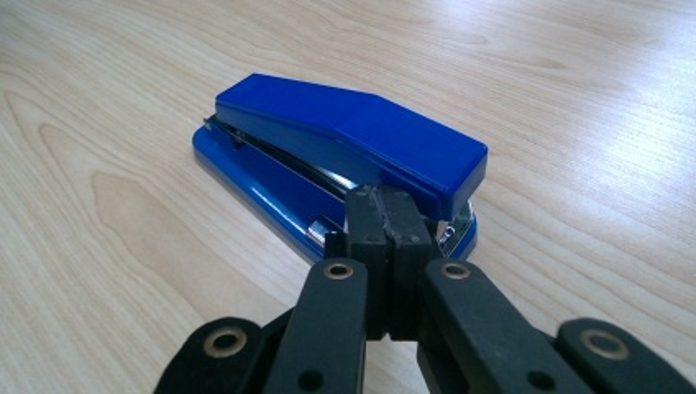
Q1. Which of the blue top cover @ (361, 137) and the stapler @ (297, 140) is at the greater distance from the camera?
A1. stapler

